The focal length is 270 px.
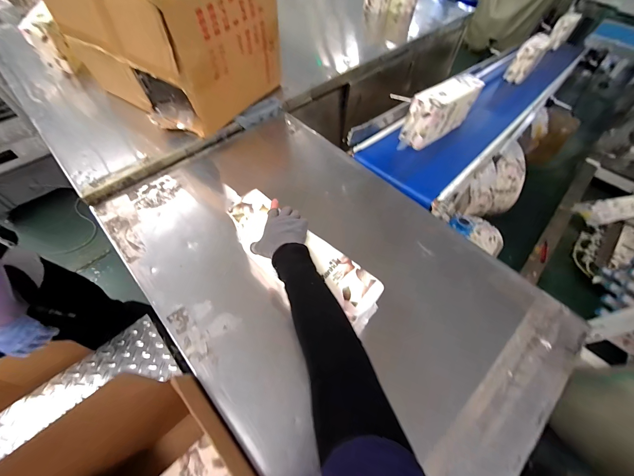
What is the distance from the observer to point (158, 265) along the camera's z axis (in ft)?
2.263

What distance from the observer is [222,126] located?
3.025 ft

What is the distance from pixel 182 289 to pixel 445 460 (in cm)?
65.3

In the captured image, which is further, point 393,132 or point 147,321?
point 393,132

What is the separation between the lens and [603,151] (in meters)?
1.942

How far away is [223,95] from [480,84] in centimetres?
93.1

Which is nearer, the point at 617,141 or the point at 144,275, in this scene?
the point at 144,275

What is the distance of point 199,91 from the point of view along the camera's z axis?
776mm

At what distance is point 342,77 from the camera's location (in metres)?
1.208

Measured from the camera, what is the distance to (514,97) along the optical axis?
137.2 centimetres

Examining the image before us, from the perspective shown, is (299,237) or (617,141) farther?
(617,141)

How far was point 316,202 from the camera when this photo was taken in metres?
0.837

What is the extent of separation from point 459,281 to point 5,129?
2187 mm

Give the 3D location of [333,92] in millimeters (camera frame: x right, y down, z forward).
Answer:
(74, -656, 1230)

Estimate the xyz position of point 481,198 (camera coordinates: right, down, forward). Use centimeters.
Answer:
(89.7, -21.4, 148.7)

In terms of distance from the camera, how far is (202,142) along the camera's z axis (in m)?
0.899

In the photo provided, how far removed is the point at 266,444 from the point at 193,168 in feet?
2.636

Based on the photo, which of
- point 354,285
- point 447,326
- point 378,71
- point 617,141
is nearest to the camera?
point 354,285

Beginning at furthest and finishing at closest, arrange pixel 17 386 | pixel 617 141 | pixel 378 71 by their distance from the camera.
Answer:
1. pixel 617 141
2. pixel 378 71
3. pixel 17 386

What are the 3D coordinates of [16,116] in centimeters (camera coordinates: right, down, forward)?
(-154.3, -62.4, 140.3)

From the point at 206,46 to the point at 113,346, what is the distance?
35.66 inches

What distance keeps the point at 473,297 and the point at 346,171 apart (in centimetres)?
48.4

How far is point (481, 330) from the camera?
2.030ft
